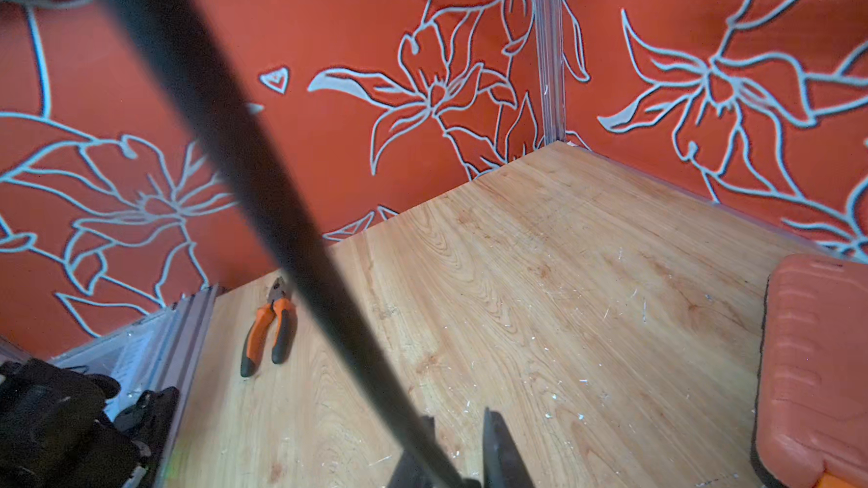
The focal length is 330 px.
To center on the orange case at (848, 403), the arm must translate right.
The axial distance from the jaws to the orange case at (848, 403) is 8cm.
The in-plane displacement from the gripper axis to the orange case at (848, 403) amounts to 24cm to the right and 9cm down.
